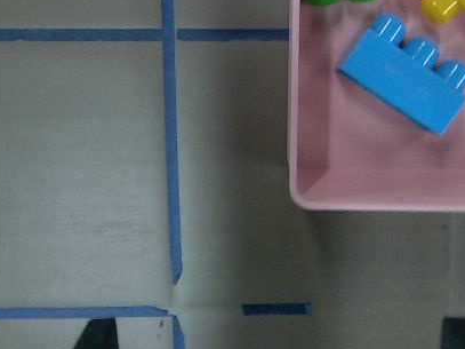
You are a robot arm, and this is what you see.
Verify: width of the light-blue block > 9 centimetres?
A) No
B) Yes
A

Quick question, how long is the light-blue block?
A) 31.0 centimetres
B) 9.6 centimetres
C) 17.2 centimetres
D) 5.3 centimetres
B

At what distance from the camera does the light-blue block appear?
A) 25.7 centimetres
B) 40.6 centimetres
B

